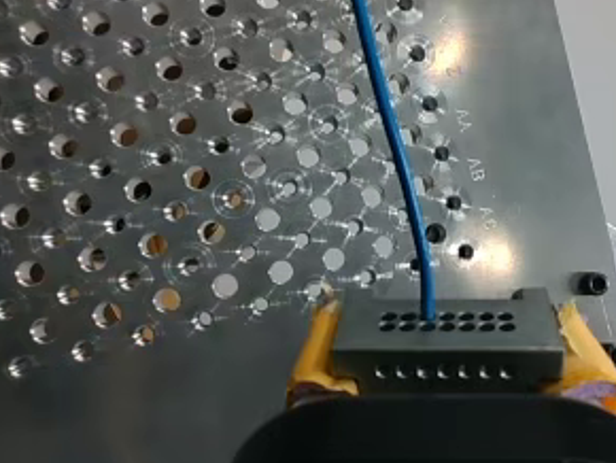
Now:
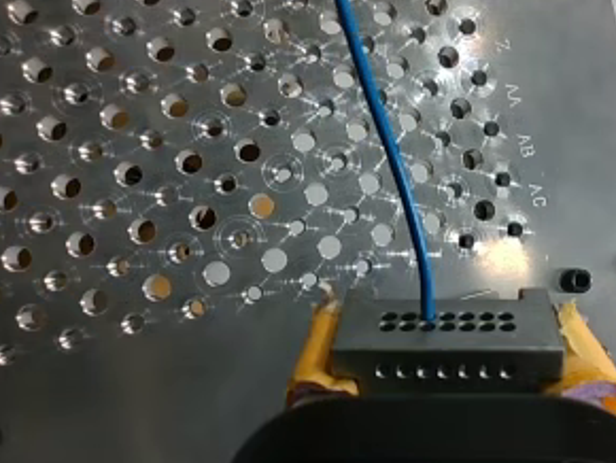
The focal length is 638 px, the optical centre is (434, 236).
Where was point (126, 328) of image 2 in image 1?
[76, 355]
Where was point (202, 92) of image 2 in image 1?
[152, 121]
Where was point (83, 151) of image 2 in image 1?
[33, 181]
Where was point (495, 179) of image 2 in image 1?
[447, 203]
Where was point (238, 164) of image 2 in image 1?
[188, 191]
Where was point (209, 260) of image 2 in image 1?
[159, 287]
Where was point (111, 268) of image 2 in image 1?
[61, 296]
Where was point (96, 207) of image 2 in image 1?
[46, 235]
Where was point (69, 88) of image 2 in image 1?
[17, 118]
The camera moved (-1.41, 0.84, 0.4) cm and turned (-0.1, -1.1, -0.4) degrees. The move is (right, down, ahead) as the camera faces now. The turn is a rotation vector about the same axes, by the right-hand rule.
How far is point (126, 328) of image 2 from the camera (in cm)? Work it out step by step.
Same point in image 1: (76, 355)
Lens distortion: small
Without the rotation = (76, 355) rotated by (0.1, 1.1, 0.4) degrees = (91, 350)
Shift in x = 91 - 126 = -35 px
Pixels from centre = 91 - 434 = -343 px
Depth = (focal length * move right - pixels from centre * move ahead) / shift = (638 * (-1.41) - (-343) * 0.4) / (-35) = (-899.58 - (-137.2)) / (-35) = -762.38 / (-35) = 21.8 cm
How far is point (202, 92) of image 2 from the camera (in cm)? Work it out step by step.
Same point in image 1: (152, 121)
Lens distortion: small
Without the rotation = (152, 121) rotated by (0.1, 1.1, 0.4) degrees = (167, 119)
Shift in x = 167 - 202 = -35 px
Pixels from centre = 167 - 434 = -267 px
Depth = (focal length * move right - pixels from centre * move ahead) / shift = (638 * (-1.41) - (-267) * 0.4) / (-35) = (-899.58 - (-106.8)) / (-35) = -792.78 / (-35) = 22.7 cm
